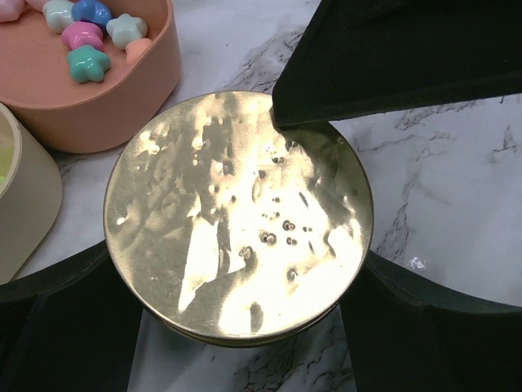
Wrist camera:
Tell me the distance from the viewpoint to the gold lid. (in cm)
Relative to the camera, the gold lid sits at a depth of 9.4cm.
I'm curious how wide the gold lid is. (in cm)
In reality, the gold lid is 7.9cm wide.
